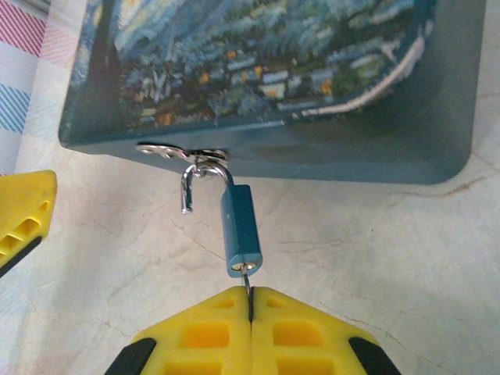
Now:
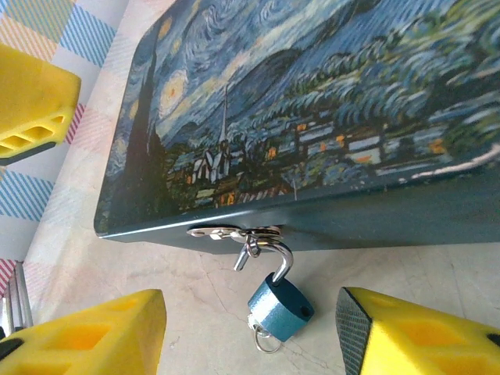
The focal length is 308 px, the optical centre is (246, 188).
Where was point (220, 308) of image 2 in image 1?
[218, 262]
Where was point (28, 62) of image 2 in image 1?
out of view
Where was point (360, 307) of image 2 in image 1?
on the gripper
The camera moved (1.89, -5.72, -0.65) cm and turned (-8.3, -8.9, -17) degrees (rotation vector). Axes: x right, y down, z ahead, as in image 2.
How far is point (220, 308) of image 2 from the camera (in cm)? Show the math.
Match in image 1: (218, 262)
Lens distortion: small
With the camera's turn undone = (218, 262) rotated by (8.3, 8.9, 17) degrees = (252, 212)
Disparity in y = 212 - 308 = -96 px
Pixels from centre = 212 - 188 = 24 px
Depth = (focal length · move down - pixels from centre · move ahead) / disparity = (308 · (-5.72) - 24 · (-0.65)) / (-96) = (-1761.76 - (-15.6)) / (-96) = -1746.16 / (-96) = 18.2 cm
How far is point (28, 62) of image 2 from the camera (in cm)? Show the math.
Match in image 1: out of view, so can't triangulate
Depth ≈ 13.5 cm
